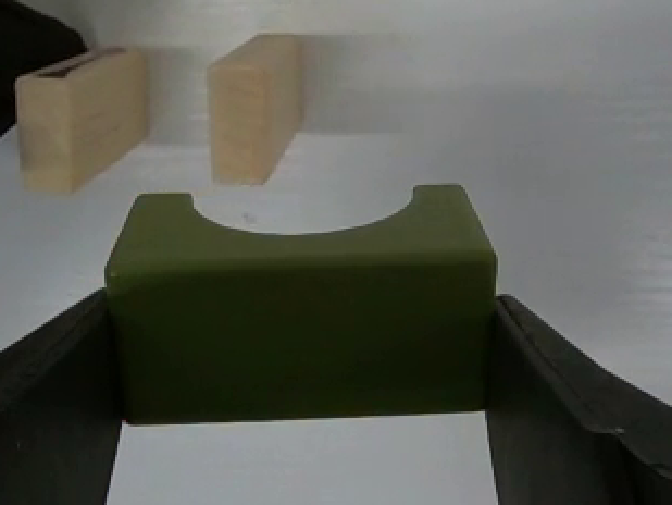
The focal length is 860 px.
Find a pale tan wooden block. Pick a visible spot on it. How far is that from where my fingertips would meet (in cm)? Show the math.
Where the fingertips would meet: pixel (305, 312), depth ≈ 14.9 cm
Pale tan wooden block: pixel (85, 105), depth ≈ 21.9 cm
Forward = object depth − fingertip depth = 21.9 − 14.9 = 7.0 cm
Right of the fingertips ≈ -5.9 cm
Down from the fingertips ≈ -4.4 cm
Total distance = √(forward² + right² + down²) = √(7.0² + (-5.9)² + (-4.4)²) = 10.2 cm
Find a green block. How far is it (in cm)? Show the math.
Position in the image: (366, 318)
Edges: (110, 310), (492, 299)
Apparent span = √((492 − 110)² + (310 − 299)²) = 382 px
Physical span ≈ 5.9 cm
Distance from the camera = focal length × physical span ÷ apparent span = 860 × 5.9 ÷ 382 = 13.3 cm
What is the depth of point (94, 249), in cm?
28.3
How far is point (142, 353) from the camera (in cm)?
13.3
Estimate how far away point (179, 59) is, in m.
0.262
